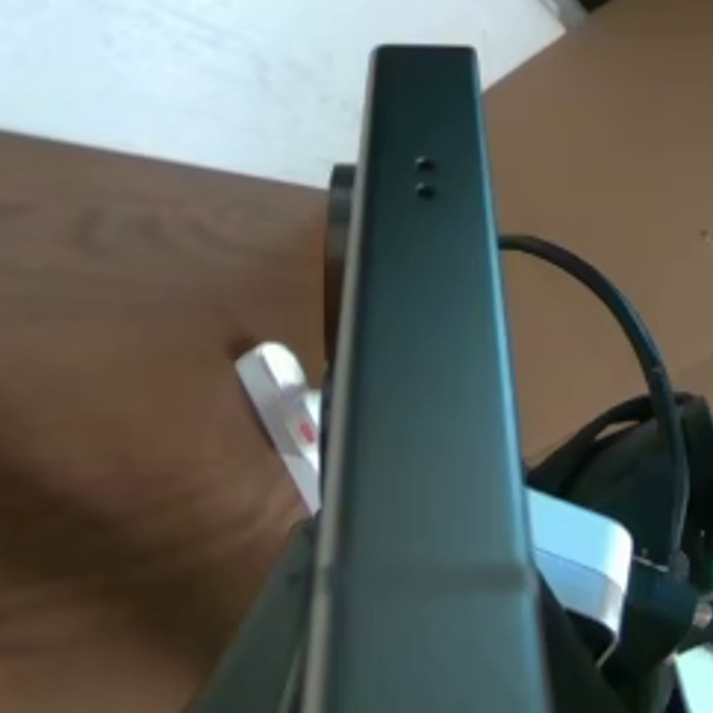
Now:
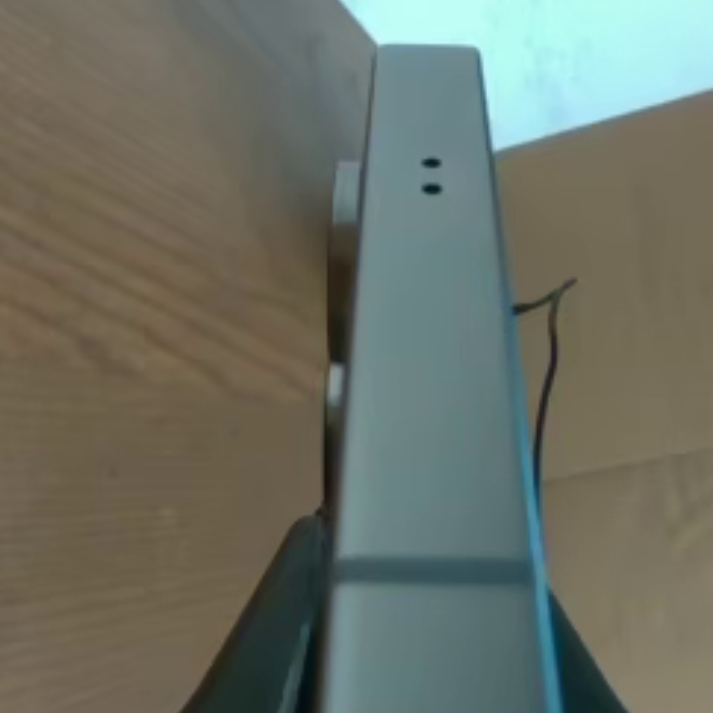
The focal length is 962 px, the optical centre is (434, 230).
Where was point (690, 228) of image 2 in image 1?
[557, 195]
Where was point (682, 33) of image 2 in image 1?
[470, 32]
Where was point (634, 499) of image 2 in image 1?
hidden
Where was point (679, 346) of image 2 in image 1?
[581, 309]
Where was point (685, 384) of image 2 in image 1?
[598, 343]
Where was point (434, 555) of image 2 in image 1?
on the gripper
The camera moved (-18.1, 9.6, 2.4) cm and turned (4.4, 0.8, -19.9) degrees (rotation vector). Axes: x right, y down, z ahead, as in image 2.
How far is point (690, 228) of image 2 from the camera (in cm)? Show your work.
In image 1: (557, 195)
Lens distortion: small
With the camera's turn undone = (557, 195) rotated by (-4.4, -0.8, 19.9) degrees = (536, 309)
Disparity in x = 536 - 690 = -154 px
Pixels from centre = 536 - 434 = 102 px
Depth = (focal length * move right - pixels from centre * move ahead) / disparity = (962 * (-18.1) - 102 * 2.4) / (-154) = (-17412.2 - 244.8) / (-154) = -17657 / (-154) = 114.7 cm
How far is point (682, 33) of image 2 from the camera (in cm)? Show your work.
In image 1: (470, 32)
Lens distortion: small
With the camera's turn undone = (470, 32) rotated by (-4.4, -0.8, 19.9) degrees = (508, 128)
Disparity in x = 508 - 682 = -174 px
Pixels from centre = 508 - 434 = 74 px
Depth = (focal length * move right - pixels from centre * move ahead) / disparity = (962 * (-18.1) - 74 * 2.4) / (-174) = (-17412.2 - 177.6) / (-174) = -17589.8 / (-174) = 101.1 cm
